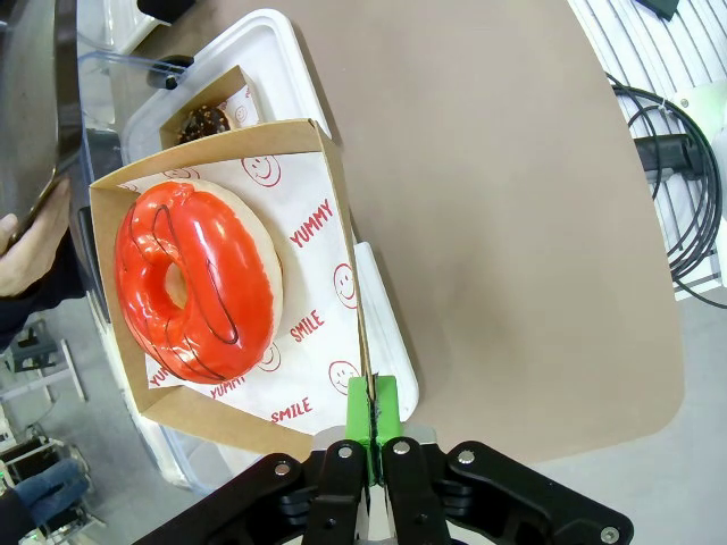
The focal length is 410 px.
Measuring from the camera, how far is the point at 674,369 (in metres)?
0.289

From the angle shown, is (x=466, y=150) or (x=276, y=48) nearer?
(x=466, y=150)

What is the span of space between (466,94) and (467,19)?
0.242 ft

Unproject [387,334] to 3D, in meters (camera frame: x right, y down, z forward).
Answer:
(0.023, 0.051, 0.369)

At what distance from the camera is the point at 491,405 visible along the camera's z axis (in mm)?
366

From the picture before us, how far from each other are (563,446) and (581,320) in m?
0.129

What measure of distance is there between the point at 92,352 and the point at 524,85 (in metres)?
2.892

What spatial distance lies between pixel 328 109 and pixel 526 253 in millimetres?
229

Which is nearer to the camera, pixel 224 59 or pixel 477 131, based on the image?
pixel 477 131

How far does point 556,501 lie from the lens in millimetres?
76

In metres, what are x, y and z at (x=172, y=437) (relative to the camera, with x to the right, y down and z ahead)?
(-0.159, 0.133, 0.300)

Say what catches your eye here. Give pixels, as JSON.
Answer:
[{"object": "red donut", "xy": [195, 284]}]

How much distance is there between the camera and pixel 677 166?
0.342 meters

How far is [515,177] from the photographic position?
0.323 metres

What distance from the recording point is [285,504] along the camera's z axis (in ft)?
0.296

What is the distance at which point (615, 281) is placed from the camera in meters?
0.302

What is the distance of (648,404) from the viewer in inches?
11.93

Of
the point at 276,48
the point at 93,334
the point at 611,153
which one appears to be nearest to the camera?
the point at 611,153
